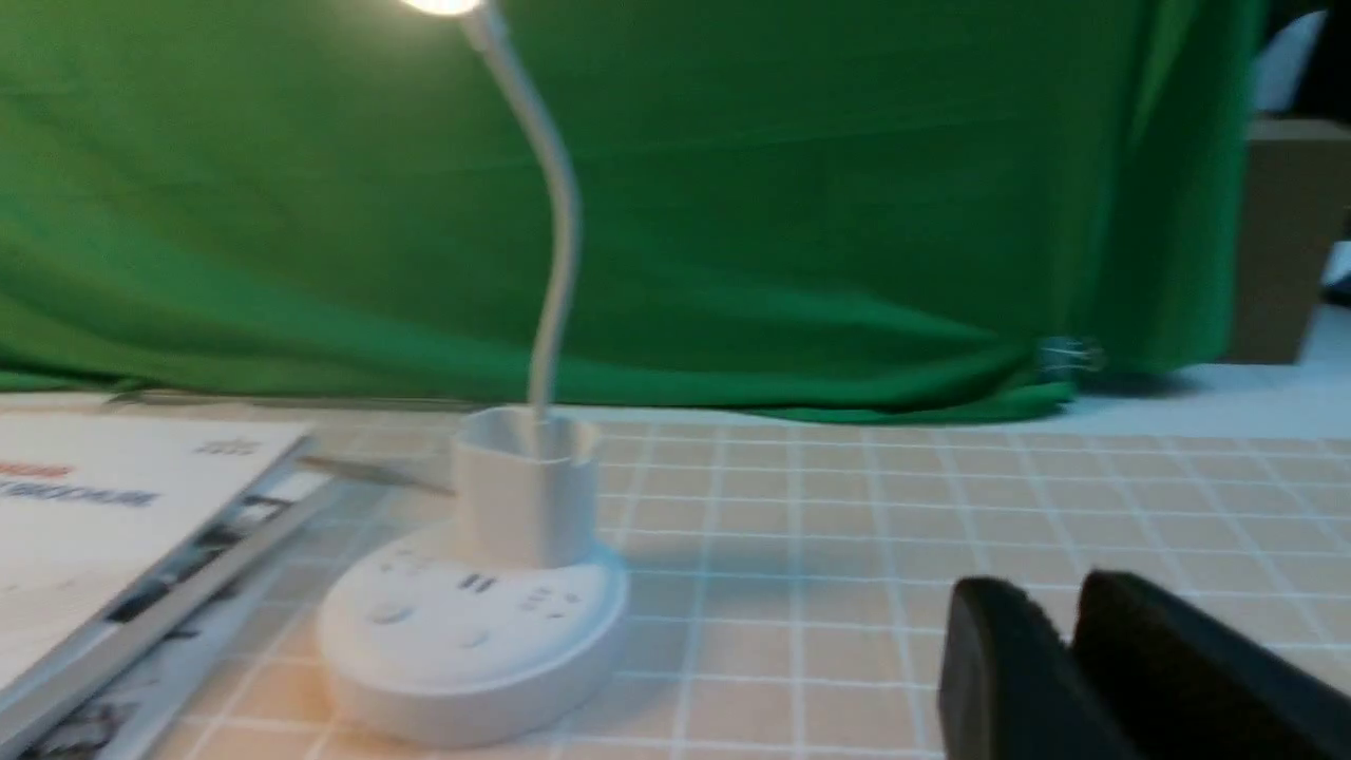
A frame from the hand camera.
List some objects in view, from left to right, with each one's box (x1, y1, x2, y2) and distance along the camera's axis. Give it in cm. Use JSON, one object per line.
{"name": "green cloth", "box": [0, 0, 1263, 422], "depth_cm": 61.6}
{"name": "magazine", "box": [0, 472, 336, 759], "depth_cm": 41.7}
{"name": "magazine", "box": [0, 414, 308, 715], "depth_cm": 45.2}
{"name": "white desk lamp", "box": [317, 0, 628, 748], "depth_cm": 38.9}
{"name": "brown cardboard box", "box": [1226, 117, 1351, 364], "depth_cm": 65.1}

